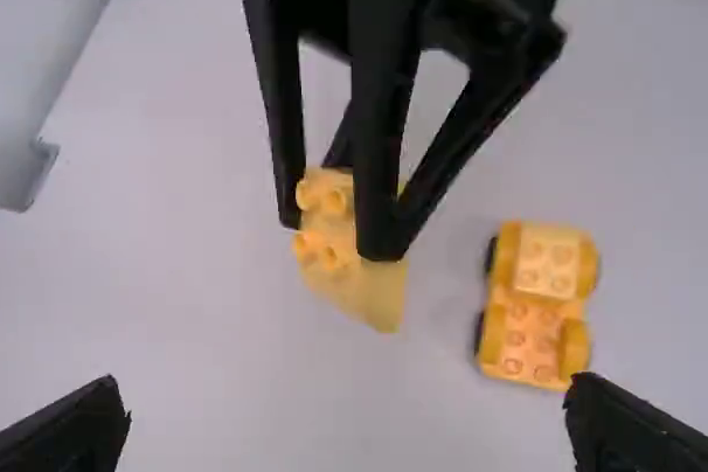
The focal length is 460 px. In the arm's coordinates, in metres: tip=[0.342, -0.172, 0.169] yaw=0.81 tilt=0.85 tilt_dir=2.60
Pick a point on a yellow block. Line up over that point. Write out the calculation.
Yellow block: pixel (366, 287)
Going straight down, the gripper lands at: (426, 404)
Error right in the picture ~ -0.001 m
Error up in the picture ~ 0.030 m
Picture right, in the arm's axes = (cos(yaw), sin(yaw)) = (cos(0.81), sin(0.81)) = (0.689, 0.724)
Picture up, in the arm's axes = (-sin(yaw), cos(yaw)) = (-0.724, 0.689)
Move = error right * picture right + error up * picture up = -0.001 * (0.689, 0.724) + 0.030 * (-0.724, 0.689) = (-0.022, 0.020) m
Goal = tip + move = (0.342, -0.172) + (-0.022, 0.020) = (0.320, -0.152) m
Distance to move = sqrt((-0.022)**2 + 0.020**2) = 0.030 m
Lined up to begin with (within 0.02 m)? 0.030 >= 0.02, so no
